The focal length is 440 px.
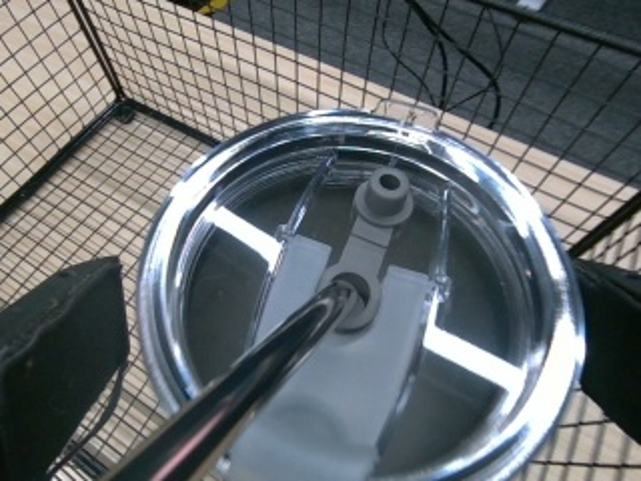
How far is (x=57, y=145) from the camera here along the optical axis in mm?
314

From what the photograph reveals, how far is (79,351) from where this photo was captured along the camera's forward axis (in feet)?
0.220

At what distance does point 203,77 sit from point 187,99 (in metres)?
0.026

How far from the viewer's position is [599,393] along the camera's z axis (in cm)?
8.2

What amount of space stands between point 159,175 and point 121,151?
0.127 ft

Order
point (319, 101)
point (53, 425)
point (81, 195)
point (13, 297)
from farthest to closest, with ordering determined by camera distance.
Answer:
1. point (319, 101)
2. point (81, 195)
3. point (13, 297)
4. point (53, 425)

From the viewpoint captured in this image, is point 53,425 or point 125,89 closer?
point 53,425

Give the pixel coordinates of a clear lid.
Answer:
(355, 291)

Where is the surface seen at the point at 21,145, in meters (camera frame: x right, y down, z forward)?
(-0.226, -0.072, 0.313)

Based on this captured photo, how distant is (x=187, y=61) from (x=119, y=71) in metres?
0.057

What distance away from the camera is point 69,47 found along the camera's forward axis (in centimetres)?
36.6

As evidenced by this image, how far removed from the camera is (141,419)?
8.93 inches

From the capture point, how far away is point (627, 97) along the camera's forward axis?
1.242 metres

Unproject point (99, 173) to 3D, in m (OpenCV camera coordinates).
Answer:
(-0.160, -0.048, 0.304)

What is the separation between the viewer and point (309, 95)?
35.2 cm

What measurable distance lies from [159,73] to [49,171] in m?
0.121

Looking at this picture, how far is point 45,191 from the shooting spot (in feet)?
0.963
